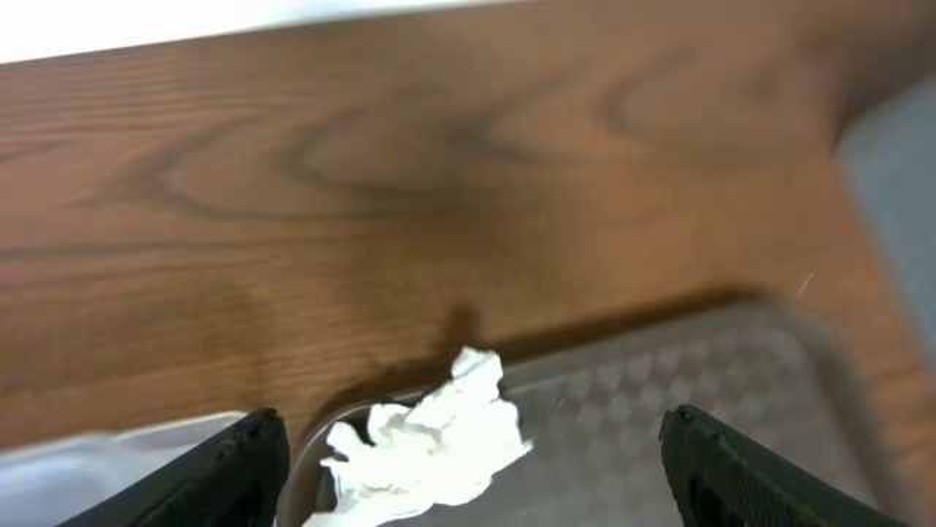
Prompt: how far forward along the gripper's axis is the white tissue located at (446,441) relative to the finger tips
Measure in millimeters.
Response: 102 millimeters.

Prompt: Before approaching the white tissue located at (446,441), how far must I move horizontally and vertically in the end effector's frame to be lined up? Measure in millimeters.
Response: It's 11 millimeters to the left and 110 millimeters down.

